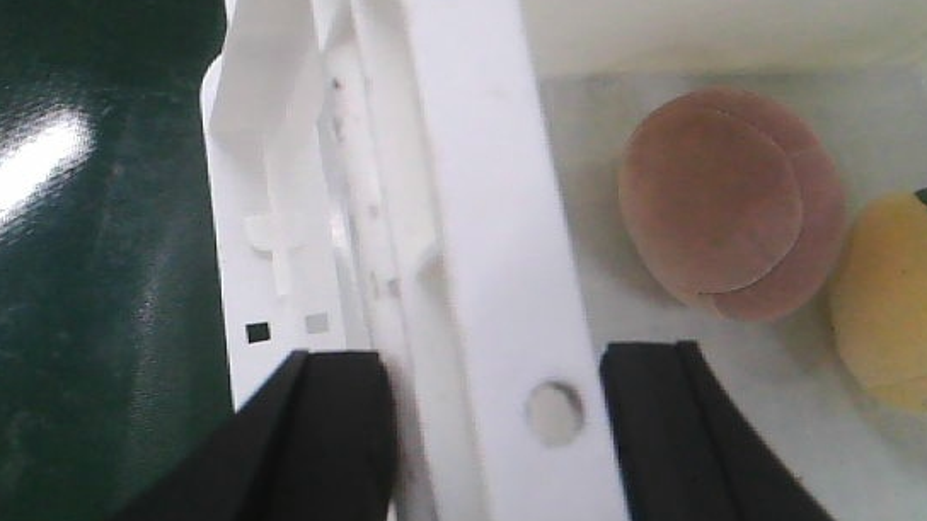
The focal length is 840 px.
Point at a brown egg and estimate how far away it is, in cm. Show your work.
Pixel: (730, 188)
Edges: (620, 165), (840, 238)
Apparent span = √((840 − 620)² + (238 − 165)²) = 232 px
Real span ≈ 9.0 cm
Distance = focal length × real span / apparent span = 840 × 9.0 / 232 = 32.6 cm
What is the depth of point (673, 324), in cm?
32.9
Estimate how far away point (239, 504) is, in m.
0.075
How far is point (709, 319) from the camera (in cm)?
33.3
